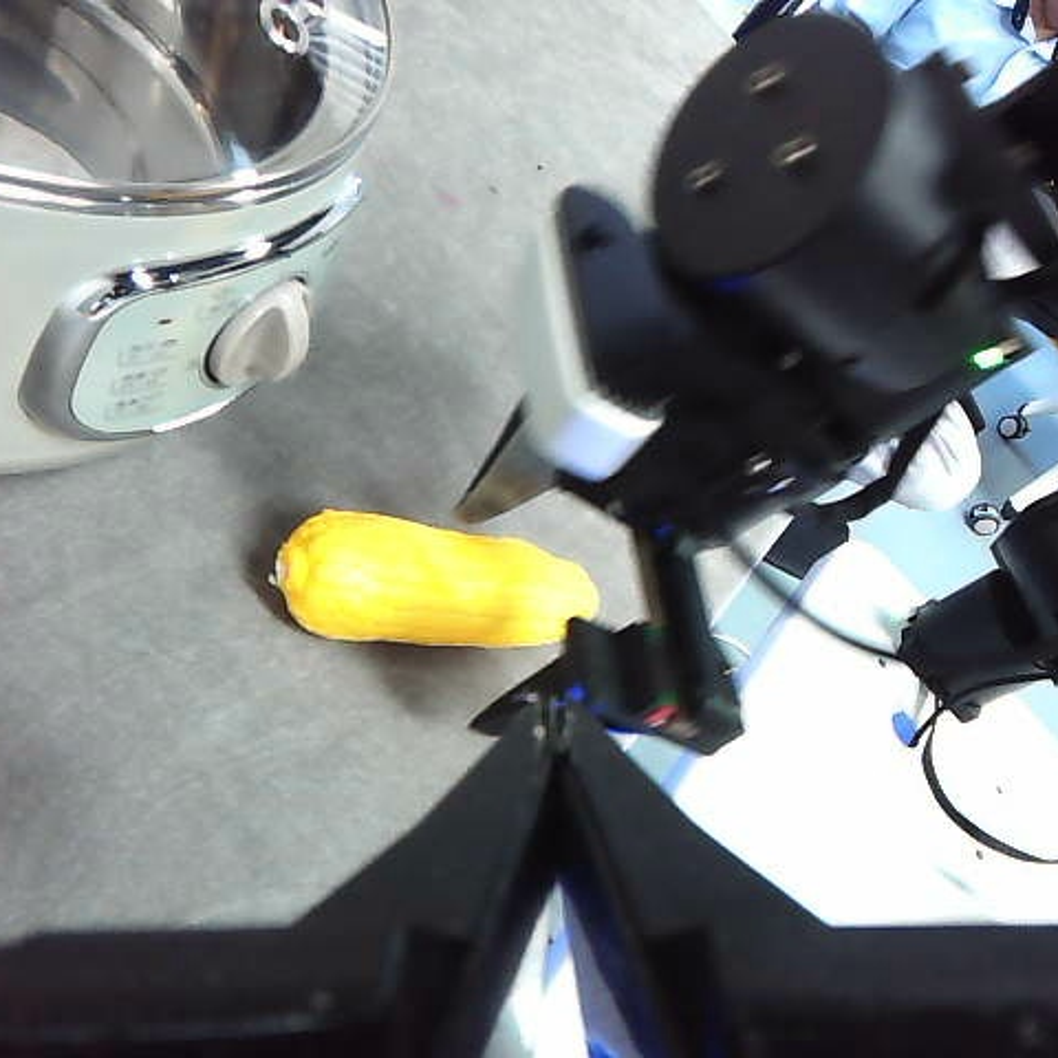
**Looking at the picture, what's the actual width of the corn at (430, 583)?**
roughly 4.2 cm

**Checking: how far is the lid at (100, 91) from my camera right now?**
roughly 37.9 cm

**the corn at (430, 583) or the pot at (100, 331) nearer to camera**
the pot

